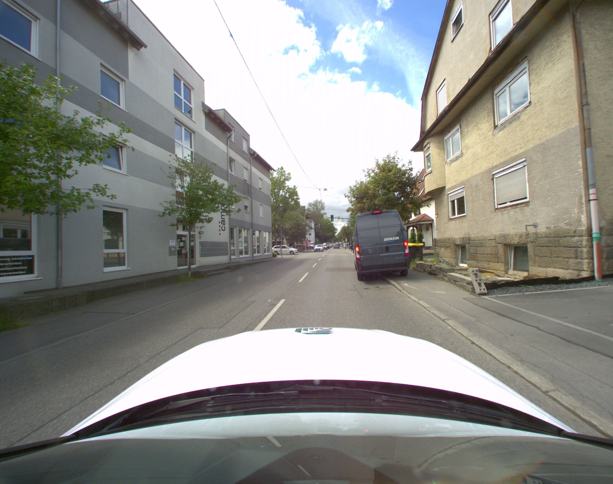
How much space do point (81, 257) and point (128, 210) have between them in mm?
2692

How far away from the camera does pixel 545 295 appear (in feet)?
18.0

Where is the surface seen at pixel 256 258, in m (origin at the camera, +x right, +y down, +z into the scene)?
(-5.54, 1.84, 23.63)

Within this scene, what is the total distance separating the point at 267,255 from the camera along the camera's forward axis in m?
26.6

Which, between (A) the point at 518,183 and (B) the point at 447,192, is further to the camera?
(B) the point at 447,192

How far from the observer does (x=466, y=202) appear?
11311mm

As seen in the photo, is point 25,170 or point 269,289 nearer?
point 25,170

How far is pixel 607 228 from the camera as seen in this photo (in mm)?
6099

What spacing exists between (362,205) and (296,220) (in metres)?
26.9

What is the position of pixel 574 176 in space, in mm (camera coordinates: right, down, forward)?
(7325, -1751, 6383)

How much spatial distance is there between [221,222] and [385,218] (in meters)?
13.0

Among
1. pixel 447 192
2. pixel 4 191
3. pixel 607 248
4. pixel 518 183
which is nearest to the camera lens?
pixel 4 191

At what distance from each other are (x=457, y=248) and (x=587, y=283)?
22.2 feet

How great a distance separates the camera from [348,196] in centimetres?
2068

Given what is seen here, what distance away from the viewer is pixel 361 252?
8879mm

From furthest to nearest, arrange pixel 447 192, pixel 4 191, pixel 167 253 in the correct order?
pixel 447 192 → pixel 167 253 → pixel 4 191

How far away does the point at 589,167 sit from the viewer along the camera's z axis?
608 cm

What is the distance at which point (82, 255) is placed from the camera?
27.7 feet

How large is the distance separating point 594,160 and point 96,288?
15317 mm

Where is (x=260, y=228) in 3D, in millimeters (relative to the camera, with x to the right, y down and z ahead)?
(-5479, -1306, 24807)

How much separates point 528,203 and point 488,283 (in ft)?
12.8

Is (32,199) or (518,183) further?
(518,183)

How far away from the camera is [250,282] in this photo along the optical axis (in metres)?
10.2
